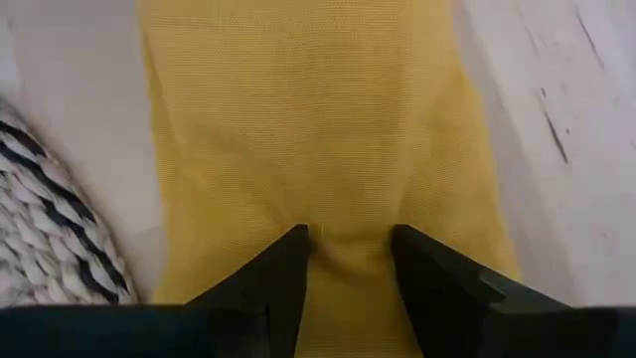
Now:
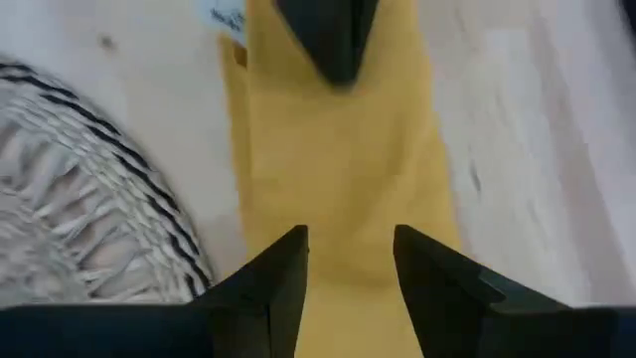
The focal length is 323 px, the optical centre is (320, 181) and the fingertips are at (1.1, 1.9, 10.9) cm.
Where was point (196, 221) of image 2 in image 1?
[121, 233]
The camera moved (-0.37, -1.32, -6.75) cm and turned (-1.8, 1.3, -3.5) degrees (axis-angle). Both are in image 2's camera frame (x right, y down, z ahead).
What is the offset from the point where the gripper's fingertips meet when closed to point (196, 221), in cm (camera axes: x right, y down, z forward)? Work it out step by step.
Same point in image 1: (121, 233)
Lens distortion: small
Without the rotation = (121, 233) rotated by (1.8, -1.3, 3.5) degrees = (109, 211)
Parallax in x = 109 - 196 = -87 px
Pixels from centre = 109 - 320 = -211 px
Depth = (focal length · move right - pixels from centre · move ahead) / parallax = (323 · (-0.37) - (-211) · (-6.75)) / (-87) = (-119.51 - 1424.25) / (-87) = -1543.76 / (-87) = 17.7 cm
Right of the camera = (x - centre x) · depth / focal length = (196 - 320) · 17.7 / 323 = -6.8 cm
Down from the camera = (y - centre y) · depth / focal length = (221 - 181) · 17.7 / 323 = 2.2 cm
From the fingertips = (right, down, depth) - fingertips = (-6.8, 2.2, 17.7) - (1.1, 1.9, 10.9) = (-7.9, 0.3, 6.8) cm
Is that point where the fingertips would close? no
